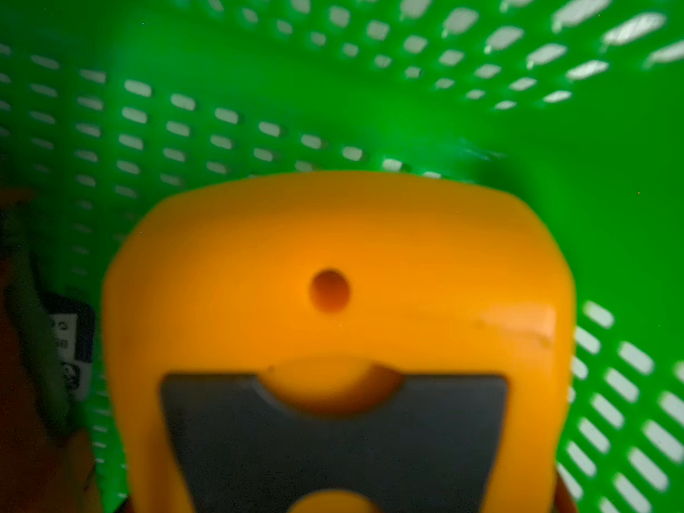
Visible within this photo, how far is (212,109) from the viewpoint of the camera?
9.7 cm

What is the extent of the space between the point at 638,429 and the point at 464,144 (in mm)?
86

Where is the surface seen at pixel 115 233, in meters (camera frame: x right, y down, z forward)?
(-0.065, -0.006, 0.107)

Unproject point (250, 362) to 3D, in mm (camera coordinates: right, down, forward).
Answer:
(-12, 13, 50)

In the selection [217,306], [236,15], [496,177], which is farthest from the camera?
[496,177]

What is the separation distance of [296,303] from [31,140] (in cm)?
9.7

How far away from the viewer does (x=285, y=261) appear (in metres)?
0.05

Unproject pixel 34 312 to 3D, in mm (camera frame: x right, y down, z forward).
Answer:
(-74, 12, 89)

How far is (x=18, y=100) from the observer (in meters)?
0.09

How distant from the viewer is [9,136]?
0.317 feet

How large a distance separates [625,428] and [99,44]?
0.551 feet

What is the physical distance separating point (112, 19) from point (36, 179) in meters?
0.05

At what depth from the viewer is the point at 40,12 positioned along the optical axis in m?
0.09

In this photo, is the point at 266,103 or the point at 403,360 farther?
the point at 266,103

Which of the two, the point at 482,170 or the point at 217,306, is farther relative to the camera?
the point at 482,170

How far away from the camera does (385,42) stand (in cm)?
8.5

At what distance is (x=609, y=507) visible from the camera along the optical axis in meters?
0.11

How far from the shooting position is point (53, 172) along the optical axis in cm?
10.0

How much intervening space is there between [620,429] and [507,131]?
84 millimetres

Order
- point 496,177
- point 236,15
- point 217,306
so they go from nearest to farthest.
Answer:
point 217,306
point 236,15
point 496,177

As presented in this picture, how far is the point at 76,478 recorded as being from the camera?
107mm

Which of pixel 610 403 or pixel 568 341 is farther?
pixel 610 403
